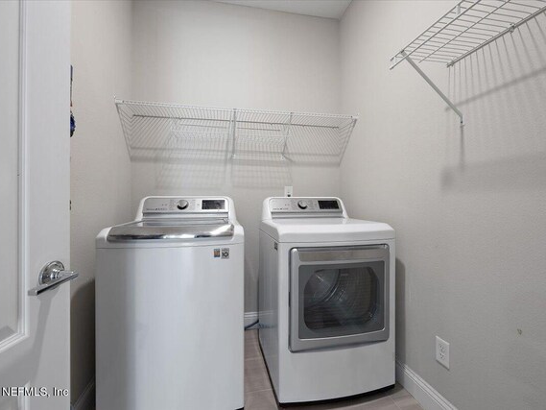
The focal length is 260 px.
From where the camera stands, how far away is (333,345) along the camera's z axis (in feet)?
4.33

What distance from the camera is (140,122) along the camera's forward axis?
6.57 feet

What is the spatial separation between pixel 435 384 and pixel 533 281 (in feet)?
2.47

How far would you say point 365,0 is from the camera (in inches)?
75.3

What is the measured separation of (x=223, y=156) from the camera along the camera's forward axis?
2152 mm

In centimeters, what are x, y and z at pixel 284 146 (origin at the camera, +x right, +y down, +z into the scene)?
(10, -52, 226)

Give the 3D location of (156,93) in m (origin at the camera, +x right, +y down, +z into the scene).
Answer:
(-0.92, -0.88, 2.02)

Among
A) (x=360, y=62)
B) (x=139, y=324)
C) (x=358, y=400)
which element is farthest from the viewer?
(x=360, y=62)

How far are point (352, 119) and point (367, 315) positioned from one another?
1480 mm

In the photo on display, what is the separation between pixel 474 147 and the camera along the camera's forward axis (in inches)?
43.8

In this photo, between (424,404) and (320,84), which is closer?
(424,404)

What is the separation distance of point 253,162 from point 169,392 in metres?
1.63

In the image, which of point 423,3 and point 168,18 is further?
point 168,18

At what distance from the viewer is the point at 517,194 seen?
0.95 metres

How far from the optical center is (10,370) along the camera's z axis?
52 cm

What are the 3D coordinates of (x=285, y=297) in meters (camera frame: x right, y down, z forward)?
(0.06, 0.47, 1.30)

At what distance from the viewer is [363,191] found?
1.98 metres

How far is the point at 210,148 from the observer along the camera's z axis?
2.14 metres

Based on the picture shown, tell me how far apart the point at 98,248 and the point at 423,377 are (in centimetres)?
177

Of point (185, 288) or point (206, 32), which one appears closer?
point (185, 288)

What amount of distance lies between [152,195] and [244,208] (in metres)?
0.75

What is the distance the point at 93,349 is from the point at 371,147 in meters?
2.15

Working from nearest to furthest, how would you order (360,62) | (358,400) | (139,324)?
1. (139,324)
2. (358,400)
3. (360,62)
